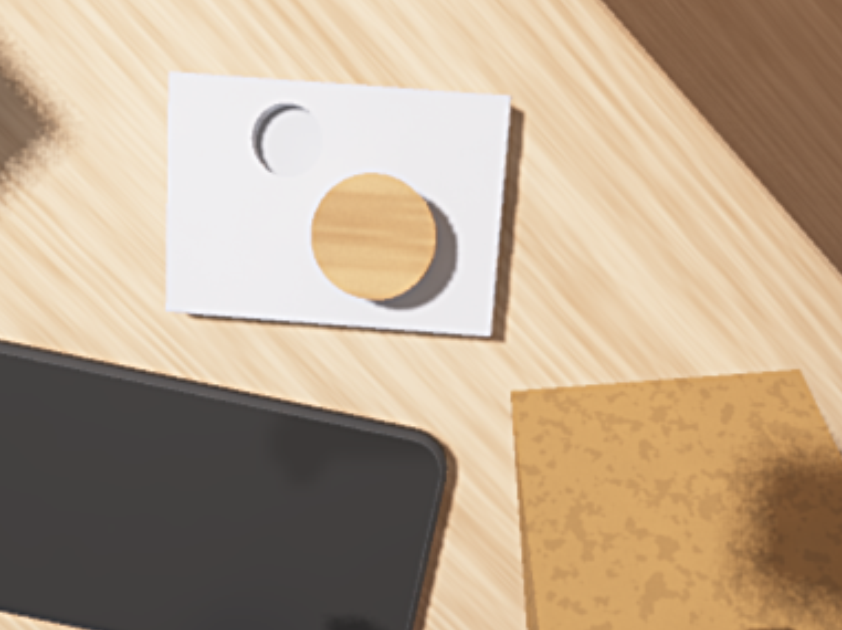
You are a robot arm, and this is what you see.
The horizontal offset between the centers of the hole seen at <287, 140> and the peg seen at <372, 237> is 1.3 inches.
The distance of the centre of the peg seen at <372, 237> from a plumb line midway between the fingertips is 3.3 inches.
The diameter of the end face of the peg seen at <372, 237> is 1.2 inches.
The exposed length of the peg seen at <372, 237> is 0.5 inches.
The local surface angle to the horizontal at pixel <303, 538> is 0°.
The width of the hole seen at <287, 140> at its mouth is 0.7 inches.
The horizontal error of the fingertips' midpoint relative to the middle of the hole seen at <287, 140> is 4.4 inches.
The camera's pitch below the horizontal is 84°.
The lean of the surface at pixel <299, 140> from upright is 90°.
